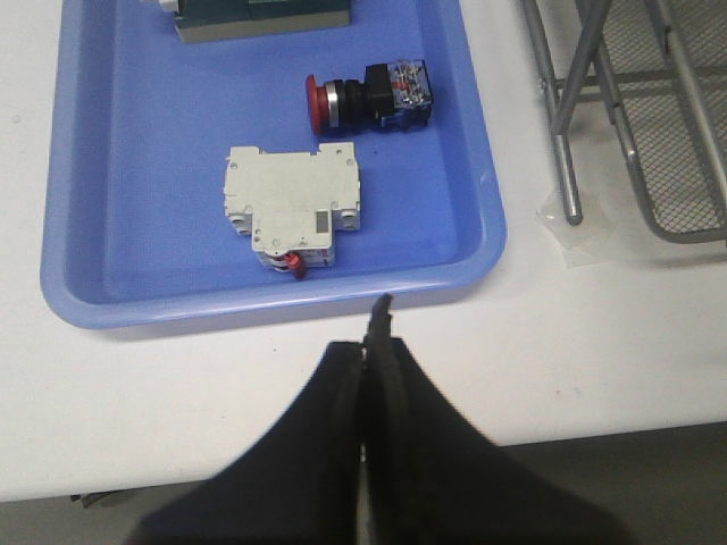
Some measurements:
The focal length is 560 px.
Prompt: In terms of distance to the camera, which is greater: the spot at x=389, y=500 or the spot at x=47, y=184?
Response: The spot at x=47, y=184

Prompt: Does the gap between the lens and the spot at x=90, y=249 exceed 20 cm? Yes or no?
Response: Yes

Prompt: Determine the distance from the spot at x=389, y=500 to the spot at x=90, y=249. Report lengths in centimeters.
Response: Approx. 30.3 cm

Prompt: From the camera, how far is the spot at x=502, y=190, in centimeters?
Response: Approx. 35.7 cm

Prompt: please estimate depth for the spot at x=389, y=85
Report lengths in centimeters.
Response: Approx. 34.6 cm

